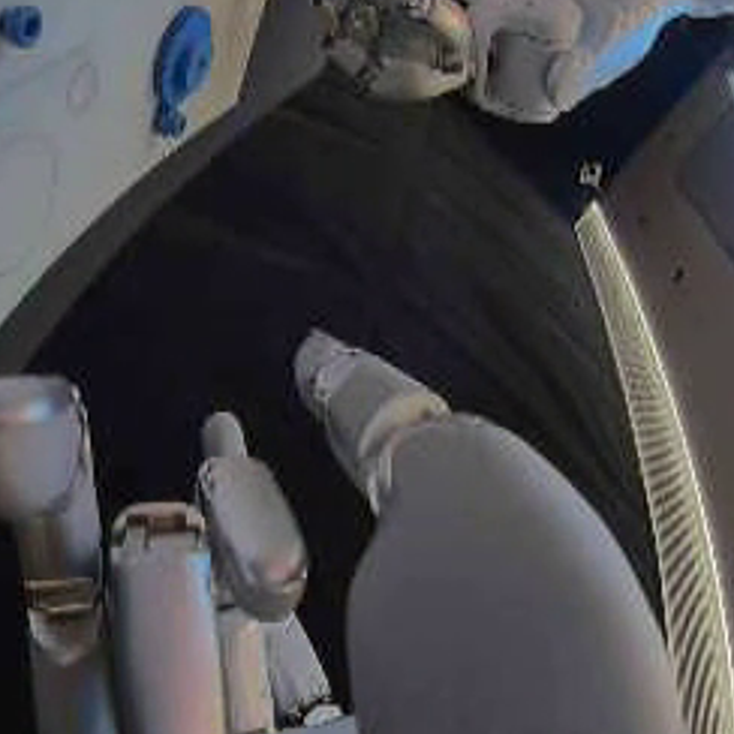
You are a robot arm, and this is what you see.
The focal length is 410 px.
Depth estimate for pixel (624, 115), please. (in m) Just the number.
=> 2.47
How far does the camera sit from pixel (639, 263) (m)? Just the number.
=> 2.18
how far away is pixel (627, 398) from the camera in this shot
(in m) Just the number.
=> 1.79
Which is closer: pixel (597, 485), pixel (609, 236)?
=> pixel (597, 485)
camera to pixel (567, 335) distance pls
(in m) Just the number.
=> 1.71
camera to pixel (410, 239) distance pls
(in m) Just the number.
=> 1.29
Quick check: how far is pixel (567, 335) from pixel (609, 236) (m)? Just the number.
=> 1.32
